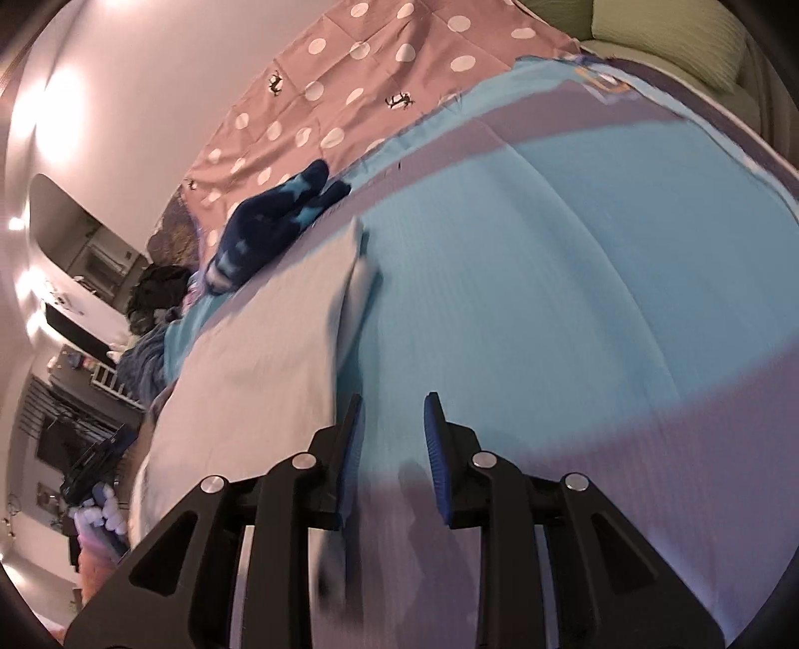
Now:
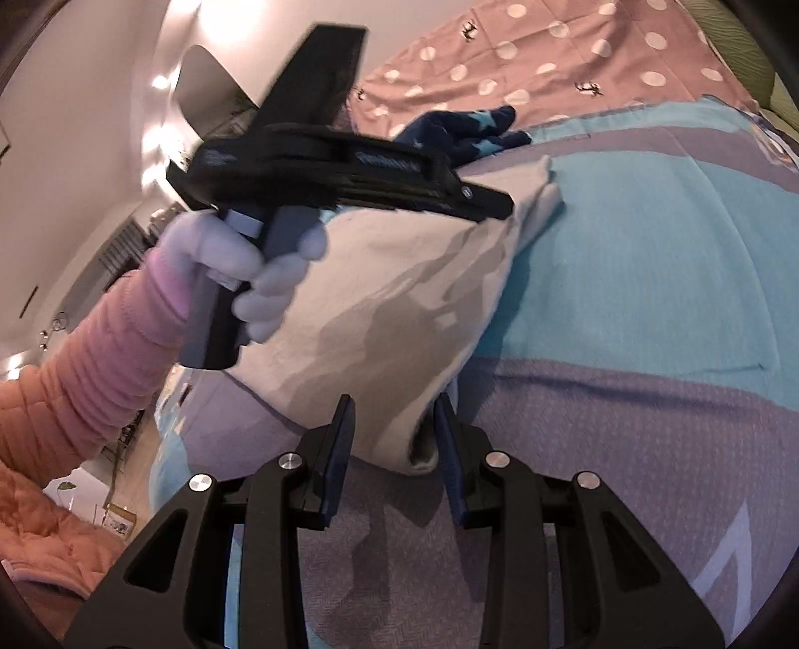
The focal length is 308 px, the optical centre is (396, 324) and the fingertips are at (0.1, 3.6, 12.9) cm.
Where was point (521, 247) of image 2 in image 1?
[344, 355]
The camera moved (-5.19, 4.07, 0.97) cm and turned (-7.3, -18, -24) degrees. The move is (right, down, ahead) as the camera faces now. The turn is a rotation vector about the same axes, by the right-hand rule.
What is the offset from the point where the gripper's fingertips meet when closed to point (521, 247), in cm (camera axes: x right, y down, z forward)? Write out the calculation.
Same point in image 1: (344, 355)
Lens distortion: too large to triangulate
Depth by eye ≈ 18.6 cm
Right of the camera ≈ 8.2 cm
Down from the camera ≈ -5.1 cm
From the fingertips = (right, down, depth) - fingertips = (8.2, -5.1, 18.6) - (0.1, 3.6, 12.9) = (8.1, -8.7, 5.7) cm
Between the fingers? no
